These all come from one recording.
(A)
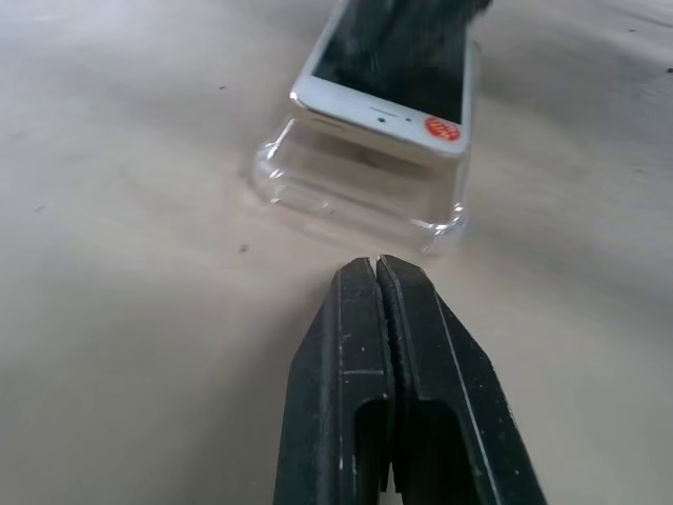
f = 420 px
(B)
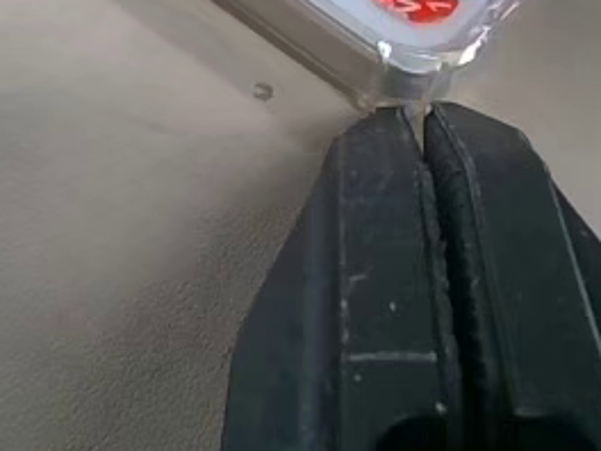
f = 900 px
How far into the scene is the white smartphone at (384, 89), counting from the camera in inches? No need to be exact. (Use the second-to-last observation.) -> Approx. 5 in
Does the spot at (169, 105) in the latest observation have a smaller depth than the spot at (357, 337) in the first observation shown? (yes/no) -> No
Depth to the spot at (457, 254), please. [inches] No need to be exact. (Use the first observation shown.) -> Approx. 4 in
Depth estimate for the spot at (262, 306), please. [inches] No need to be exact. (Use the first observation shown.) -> Approx. 4 in
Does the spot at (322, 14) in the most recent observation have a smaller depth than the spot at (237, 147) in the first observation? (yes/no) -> Yes
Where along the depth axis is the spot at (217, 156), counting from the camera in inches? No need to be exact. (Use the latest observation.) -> Approx. 4 in
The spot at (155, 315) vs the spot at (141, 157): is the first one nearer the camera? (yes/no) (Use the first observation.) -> Yes
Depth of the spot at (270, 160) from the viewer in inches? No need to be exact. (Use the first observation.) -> Approx. 5 in
